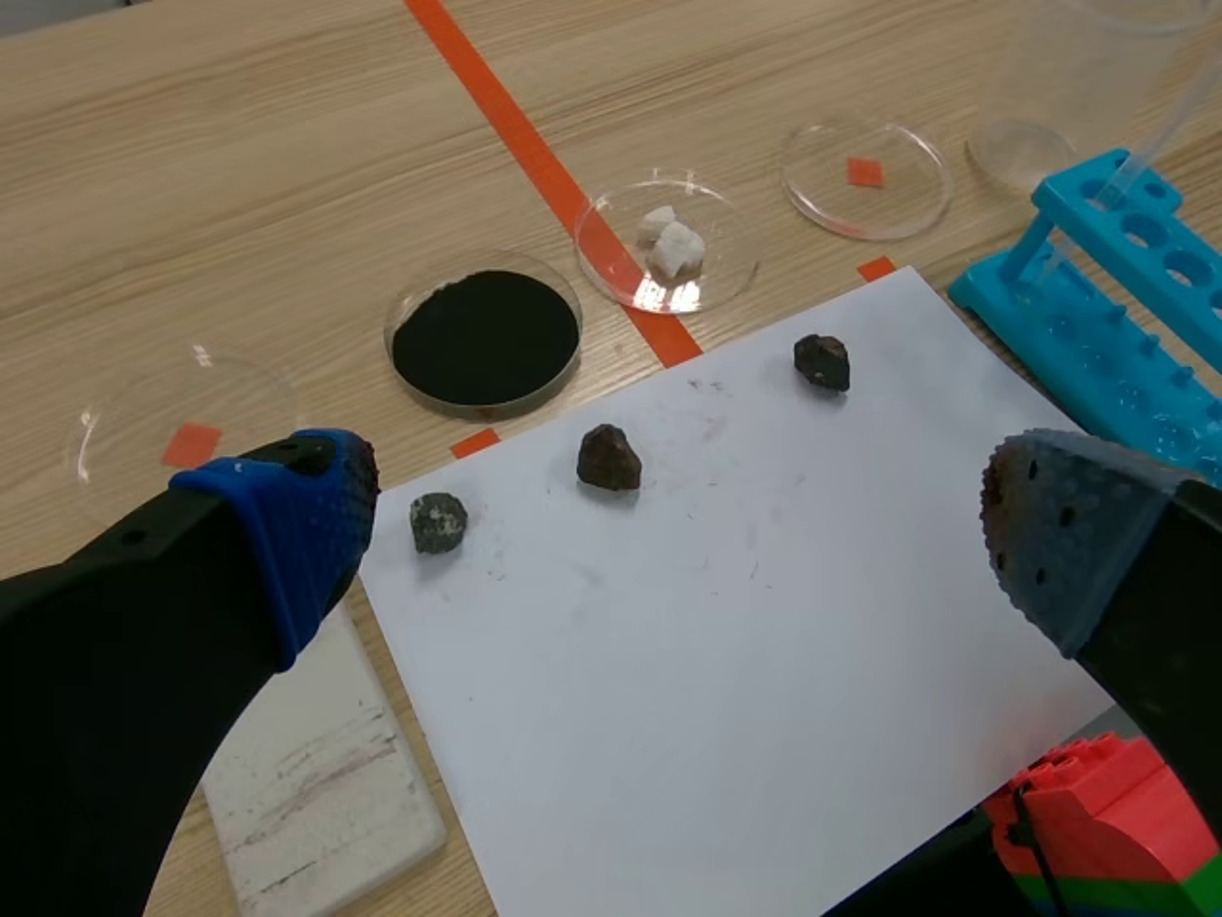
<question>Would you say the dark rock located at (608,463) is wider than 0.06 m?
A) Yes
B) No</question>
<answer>B) No</answer>
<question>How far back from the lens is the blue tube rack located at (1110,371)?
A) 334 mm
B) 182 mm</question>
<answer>A) 334 mm</answer>
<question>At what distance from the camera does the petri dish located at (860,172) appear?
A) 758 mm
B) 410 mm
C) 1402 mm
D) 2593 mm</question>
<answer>B) 410 mm</answer>
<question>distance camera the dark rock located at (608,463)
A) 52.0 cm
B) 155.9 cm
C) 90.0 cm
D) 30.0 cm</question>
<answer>D) 30.0 cm</answer>
